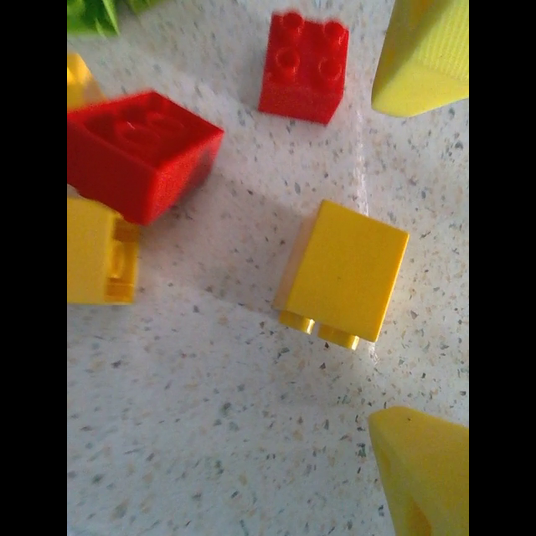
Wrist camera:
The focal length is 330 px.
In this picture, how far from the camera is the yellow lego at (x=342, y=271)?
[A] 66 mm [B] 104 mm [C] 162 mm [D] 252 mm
B
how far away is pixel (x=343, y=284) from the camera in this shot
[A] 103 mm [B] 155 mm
A
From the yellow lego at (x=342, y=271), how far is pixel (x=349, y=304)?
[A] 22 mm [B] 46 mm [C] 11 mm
C
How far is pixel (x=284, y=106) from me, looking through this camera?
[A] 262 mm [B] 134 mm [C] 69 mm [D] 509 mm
B
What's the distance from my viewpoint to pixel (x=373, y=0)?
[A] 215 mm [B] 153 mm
B
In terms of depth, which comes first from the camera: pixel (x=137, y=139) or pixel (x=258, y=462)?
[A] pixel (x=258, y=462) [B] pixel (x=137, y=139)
B
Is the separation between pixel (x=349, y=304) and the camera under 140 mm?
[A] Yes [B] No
A
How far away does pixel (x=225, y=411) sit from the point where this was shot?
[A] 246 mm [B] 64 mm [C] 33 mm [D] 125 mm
D
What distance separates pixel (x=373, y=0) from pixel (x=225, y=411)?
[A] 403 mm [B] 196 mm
B
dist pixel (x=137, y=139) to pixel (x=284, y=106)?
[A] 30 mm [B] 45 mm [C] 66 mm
C
